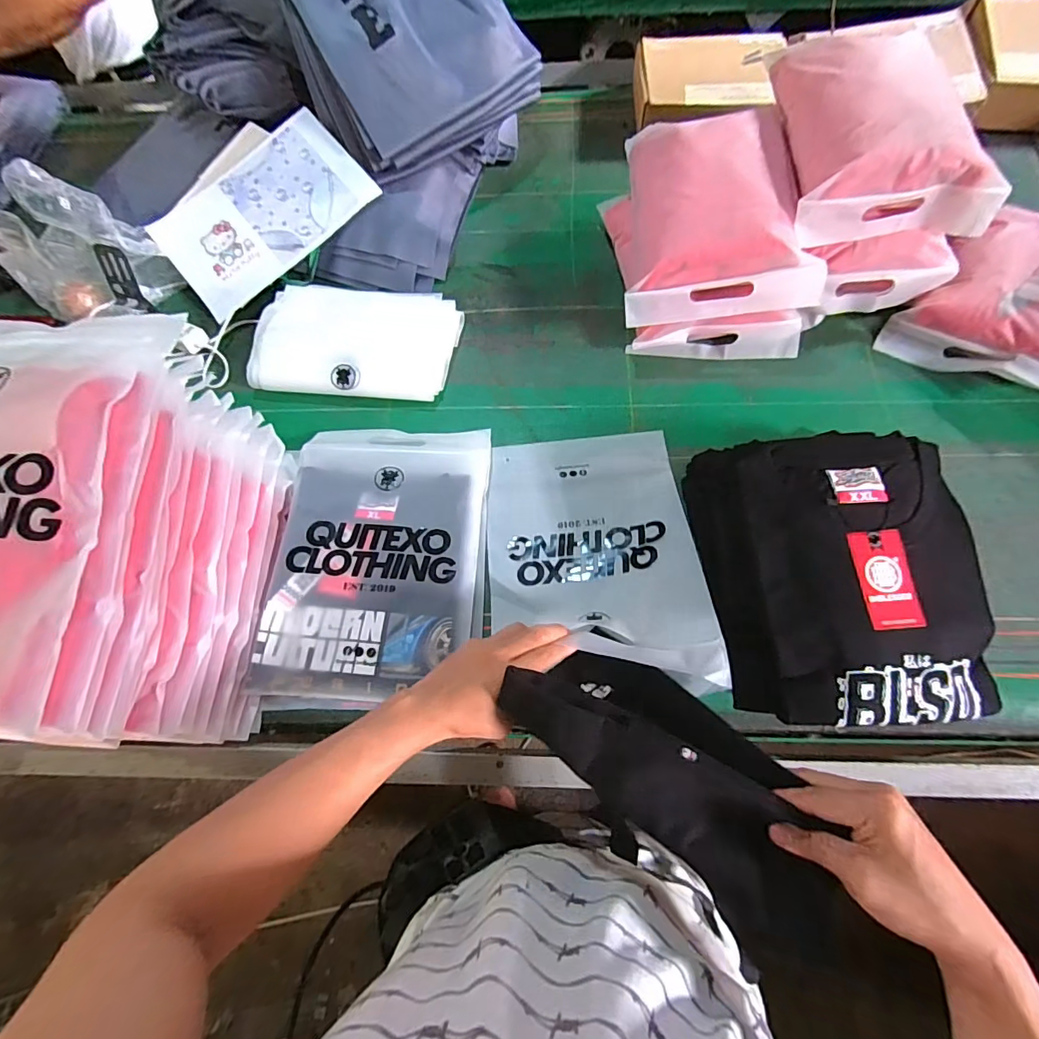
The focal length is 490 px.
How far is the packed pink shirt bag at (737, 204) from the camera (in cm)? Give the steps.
Opposite edges: (726, 114), (725, 317)
Actual span ≈ 27.5 cm
Span in pixels = sqrt((726 - 725)^2 + (317 - 114)^2) = 203 px
Depth = focal length * actual span / span in pixels = 490 * 27.5 / 203 = 66.4 cm
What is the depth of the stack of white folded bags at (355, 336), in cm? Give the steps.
Opposite edges: (254, 330), (458, 344)
Actual span ≈ 30.1 cm
Span in pixels = sqrt((458 - 254)^2 + (344 - 330)^2) = 204 px
Depth = focal length * actual span / span in pixels = 490 * 30.1 / 204 = 72.3 cm
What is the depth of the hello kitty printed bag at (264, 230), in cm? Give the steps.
Opposite edges: (177, 272), (336, 140)
Actual span ≈ 33.1 cm
Span in pixels = sqrt((336 - 177)^2 + (272 - 140)^2) = 207 px
Depth = focal length * actual span / span in pixels = 490 * 33.1 / 207 = 78.4 cm
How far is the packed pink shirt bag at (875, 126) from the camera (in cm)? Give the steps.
Opposite edges: (797, 183), (1008, 183)
Actual span ≈ 27.2 cm
Span in pixels = 1008 - 797 = 211 px
Depth = focal length * actual span / span in pixels = 490 * 27.2 / 211 = 63.2 cm
